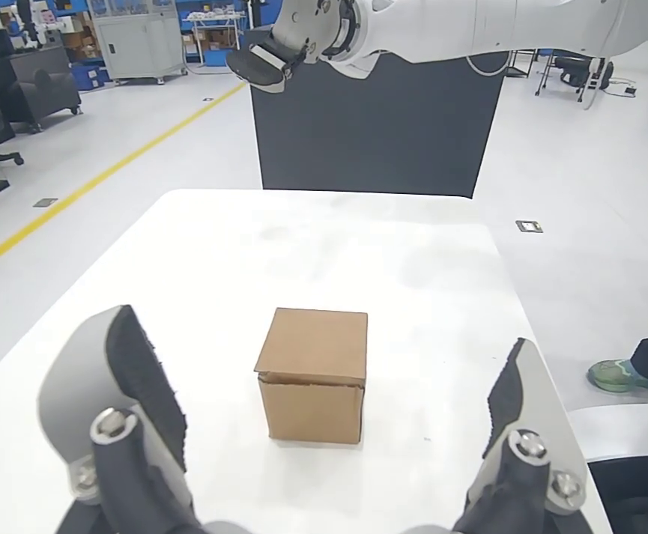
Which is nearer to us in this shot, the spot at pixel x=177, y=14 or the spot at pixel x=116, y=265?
spot at pixel x=116, y=265
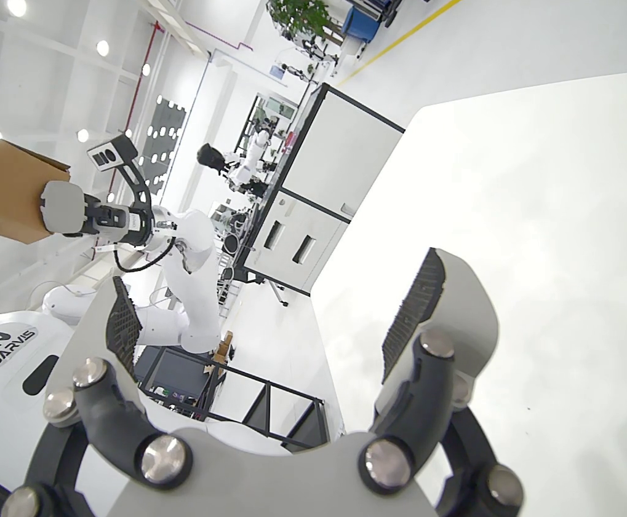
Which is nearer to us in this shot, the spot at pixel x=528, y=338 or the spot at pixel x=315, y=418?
spot at pixel x=528, y=338
